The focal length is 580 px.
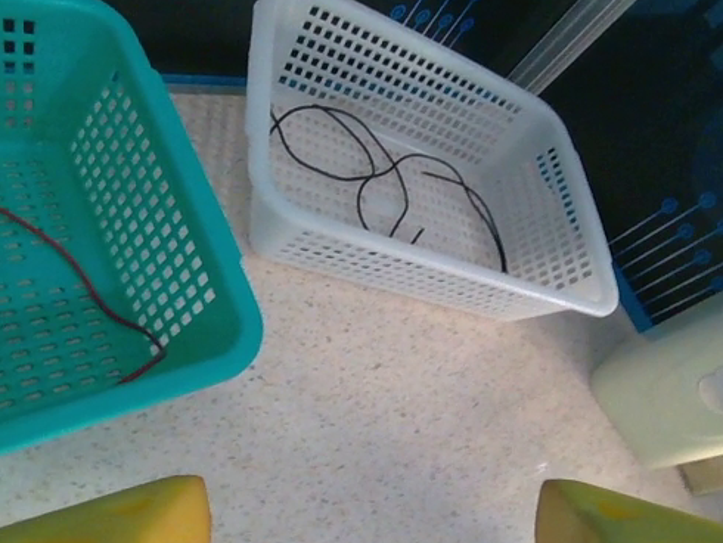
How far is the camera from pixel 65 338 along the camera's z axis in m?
0.348

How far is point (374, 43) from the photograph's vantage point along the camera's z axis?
1.784 feet

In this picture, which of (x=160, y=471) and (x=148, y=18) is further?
(x=148, y=18)

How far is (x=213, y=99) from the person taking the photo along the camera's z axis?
52.2cm

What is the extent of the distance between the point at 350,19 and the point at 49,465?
42.6 cm

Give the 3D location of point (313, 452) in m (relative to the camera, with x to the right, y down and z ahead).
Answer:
(-0.034, 0.128, 0.400)

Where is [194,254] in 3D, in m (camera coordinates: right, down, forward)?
(-0.095, -0.009, 0.326)

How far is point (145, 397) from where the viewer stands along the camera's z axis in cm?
25.5

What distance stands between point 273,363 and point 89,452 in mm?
136

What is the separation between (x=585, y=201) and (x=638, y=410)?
0.214 metres

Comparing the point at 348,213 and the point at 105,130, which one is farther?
the point at 348,213

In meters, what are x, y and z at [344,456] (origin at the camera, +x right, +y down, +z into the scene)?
(-0.012, 0.134, 0.410)

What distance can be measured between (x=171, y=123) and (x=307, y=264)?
0.155 meters

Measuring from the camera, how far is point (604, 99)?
751 mm

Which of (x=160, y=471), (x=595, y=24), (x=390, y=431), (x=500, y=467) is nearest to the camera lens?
(x=160, y=471)

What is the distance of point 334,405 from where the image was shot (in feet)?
1.403

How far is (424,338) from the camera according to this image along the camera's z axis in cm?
50.8

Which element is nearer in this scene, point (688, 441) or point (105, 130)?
point (105, 130)

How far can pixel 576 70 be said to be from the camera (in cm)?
77.1

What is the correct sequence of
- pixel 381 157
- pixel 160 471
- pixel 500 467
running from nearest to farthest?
pixel 160 471 < pixel 500 467 < pixel 381 157

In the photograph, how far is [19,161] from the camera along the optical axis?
391mm

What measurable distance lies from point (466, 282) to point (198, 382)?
0.251 meters

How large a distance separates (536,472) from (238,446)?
10.78 inches
